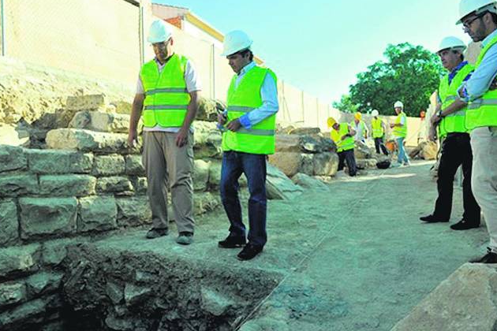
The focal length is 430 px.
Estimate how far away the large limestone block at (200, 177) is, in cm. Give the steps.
Edge pixels: (202, 159), (199, 190)
Actual size ≈ 36.3 cm
Size in pixels = √((202 − 199)² + (190 − 159)²) = 31 px
Distance from the camera = focal length × actual size ÷ size in pixels = 430 × 36.3 ÷ 31 = 503.5 cm
